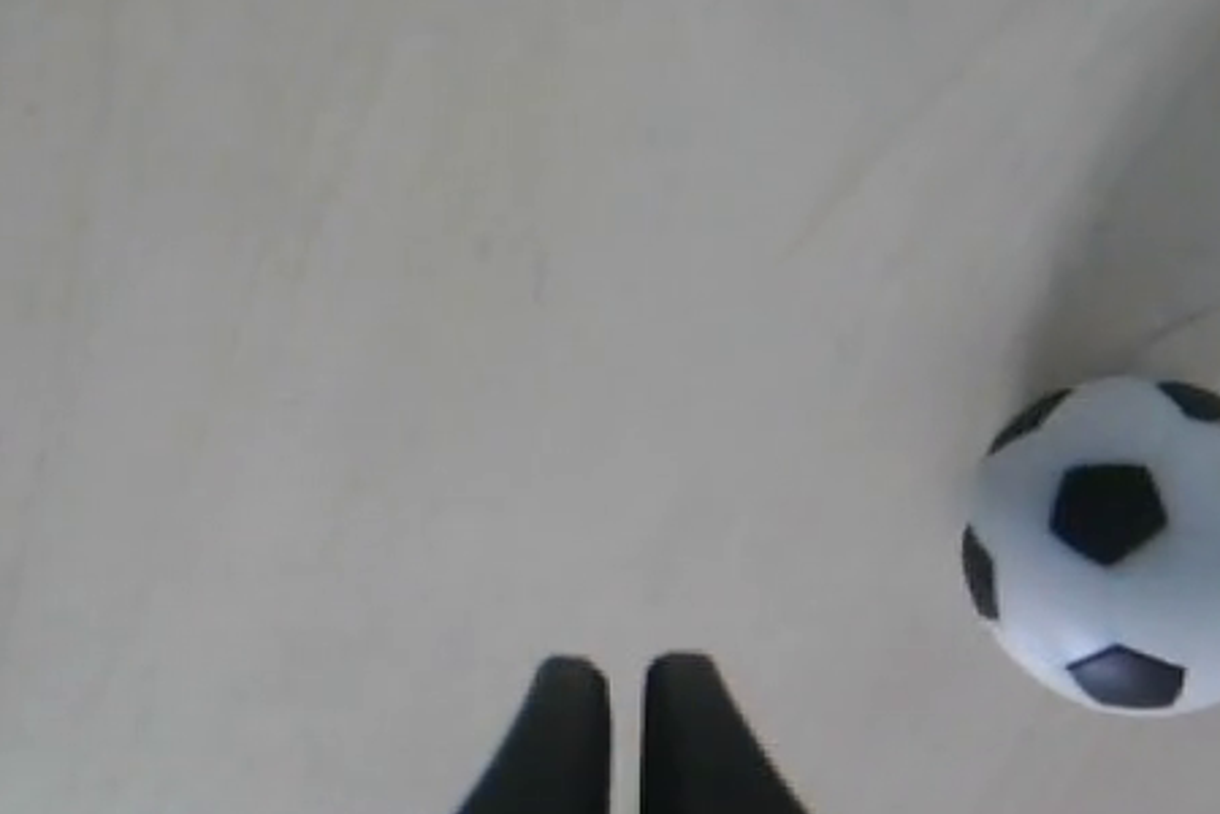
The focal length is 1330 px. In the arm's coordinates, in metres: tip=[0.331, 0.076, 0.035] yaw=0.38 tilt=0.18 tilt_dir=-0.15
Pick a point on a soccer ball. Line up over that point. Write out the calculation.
Soccer ball: at (1140, 554)
Where the gripper would land: (582, 524)
Error right in the image ≈ 0.049 m
Error up in the image ≈ 0.014 m (measured in the arm's xy plane; from this camera angle, the point appears below the landing spot)
Image right, in the arm's axes = (cos(yaw), sin(yaw)) = (cos(0.38), sin(0.38)) = (0.929, 0.371)
Image up, in the arm's axes = (-sin(yaw), cos(yaw)) = (-0.371, 0.929)
Move = error right · image right + error up · image up = 0.049 · (0.929, 0.371) + 0.014 · (-0.371, 0.929) = (0.040, 0.031) m
Target = tip + move = (0.331, 0.076) + (0.040, 0.031) = (0.371, 0.107) m
Distance to move = √(0.040² + 0.031²) = 0.051 m
Lined up before the move (within 0.02 m)? 0.051 ≥ 0.02, so no
